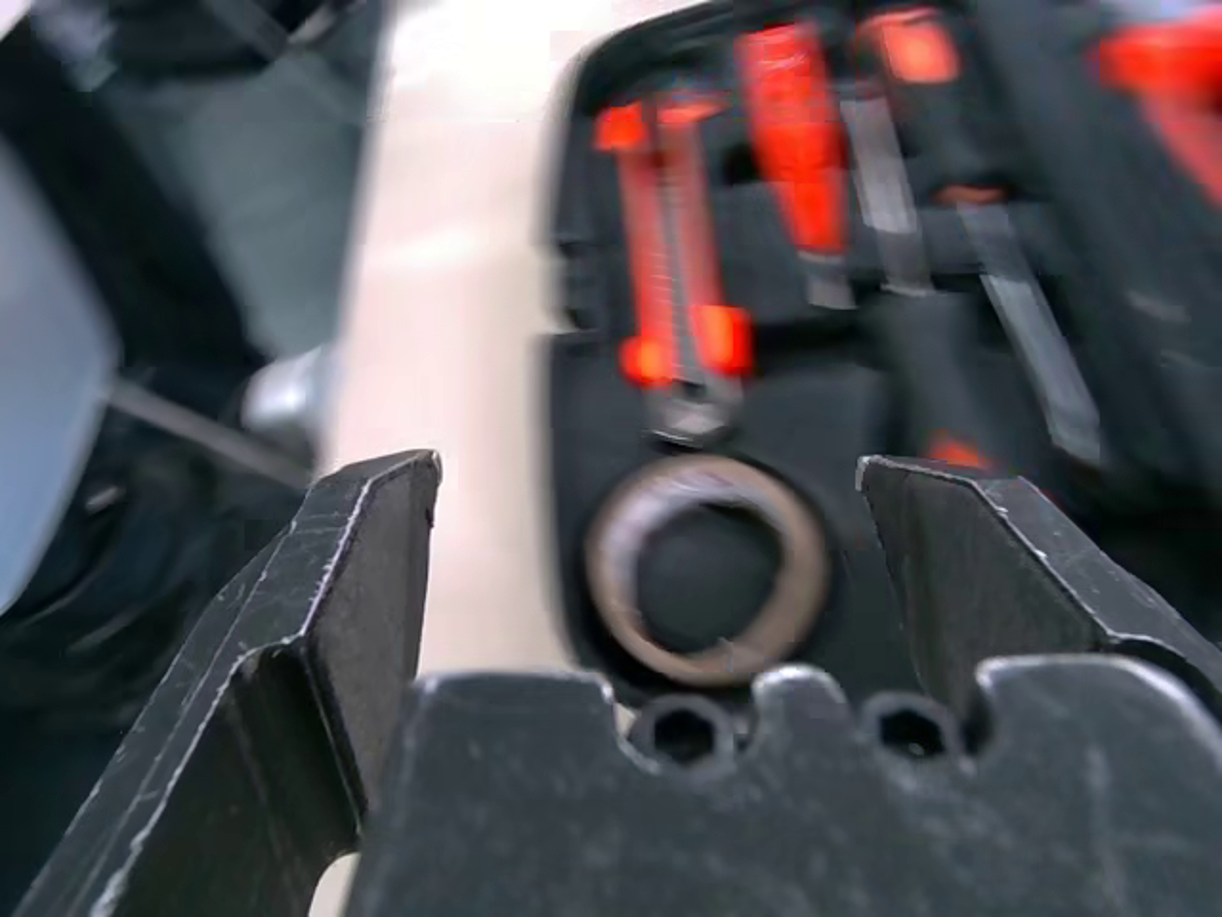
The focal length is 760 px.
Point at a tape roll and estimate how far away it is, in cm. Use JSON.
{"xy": [676, 486], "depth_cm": 17.6}
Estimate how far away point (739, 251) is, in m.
0.21
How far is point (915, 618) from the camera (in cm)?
9.2
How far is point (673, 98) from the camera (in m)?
0.26
